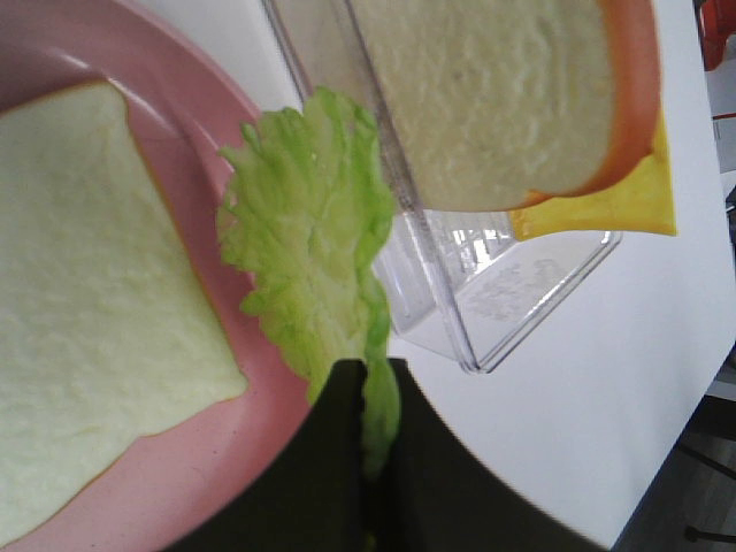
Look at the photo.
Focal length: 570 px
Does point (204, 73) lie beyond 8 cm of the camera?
yes
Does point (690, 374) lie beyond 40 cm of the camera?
yes
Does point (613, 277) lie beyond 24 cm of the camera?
yes
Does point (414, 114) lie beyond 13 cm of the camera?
yes
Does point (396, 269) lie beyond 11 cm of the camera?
yes
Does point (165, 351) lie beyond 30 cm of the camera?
no
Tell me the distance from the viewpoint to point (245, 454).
approximately 20.3 cm
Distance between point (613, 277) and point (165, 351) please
approximately 33.1 cm
